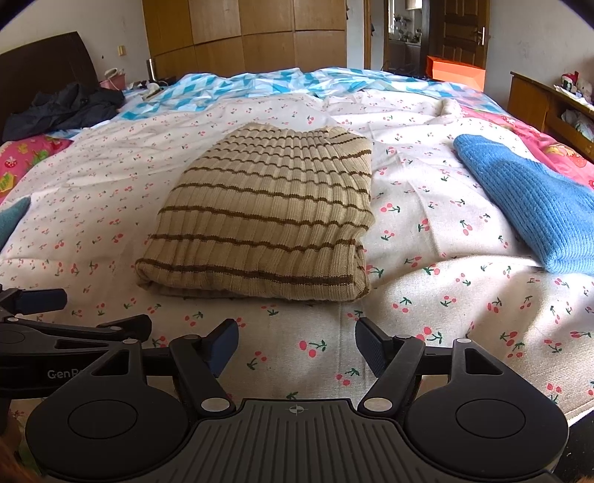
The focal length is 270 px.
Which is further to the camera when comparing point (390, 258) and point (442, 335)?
point (390, 258)

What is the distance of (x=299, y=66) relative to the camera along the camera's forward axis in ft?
6.37

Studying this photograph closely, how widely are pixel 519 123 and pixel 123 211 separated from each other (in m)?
0.96

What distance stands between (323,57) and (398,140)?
6.948ft

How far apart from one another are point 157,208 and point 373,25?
4088 mm

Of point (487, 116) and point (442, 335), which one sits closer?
point (442, 335)

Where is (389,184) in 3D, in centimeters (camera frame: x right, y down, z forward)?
(10.4, -8.0, 29.2)

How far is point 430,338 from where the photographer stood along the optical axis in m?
0.16

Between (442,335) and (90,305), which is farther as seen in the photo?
(90,305)

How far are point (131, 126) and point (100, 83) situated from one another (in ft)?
3.66

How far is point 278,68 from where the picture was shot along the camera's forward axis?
6.394ft

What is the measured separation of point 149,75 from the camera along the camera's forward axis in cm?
139.8

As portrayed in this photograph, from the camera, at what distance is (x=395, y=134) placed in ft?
1.27

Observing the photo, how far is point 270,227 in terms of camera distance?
208 millimetres

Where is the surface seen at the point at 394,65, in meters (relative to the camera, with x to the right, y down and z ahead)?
(1.701, -3.349, 3.822)

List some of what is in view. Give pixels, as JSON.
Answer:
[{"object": "shelf", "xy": [550, 107]}]

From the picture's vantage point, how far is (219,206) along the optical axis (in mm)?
219

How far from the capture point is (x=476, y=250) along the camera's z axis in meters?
0.21
